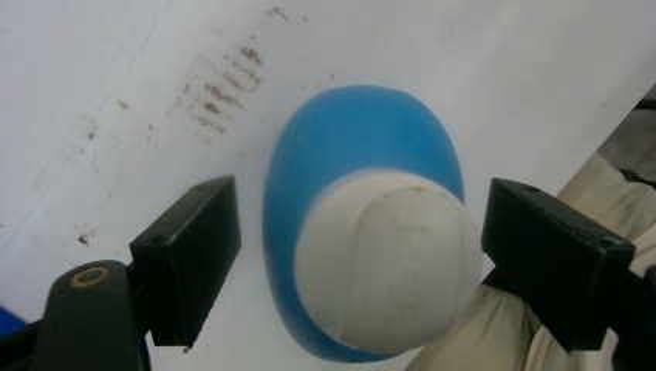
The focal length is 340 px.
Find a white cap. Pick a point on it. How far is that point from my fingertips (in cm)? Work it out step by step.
Where the fingertips would meet: pixel (356, 208), depth ≈ 11.4 cm
White cap: pixel (389, 260), depth ≈ 4.8 cm
Ahead = object depth − fingertip depth = 4.8 − 11.4 = -6.6 cm
Right of the fingertips ≈ -0.1 cm
Down from the fingertips ≈ 0.3 cm
Total distance = √(ahead² + right² + down²) = √((-6.6)² + (-0.1)² + 0.3²) = 6.6 cm
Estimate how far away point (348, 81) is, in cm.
23.3
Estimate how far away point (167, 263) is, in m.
0.069
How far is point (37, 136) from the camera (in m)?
0.230
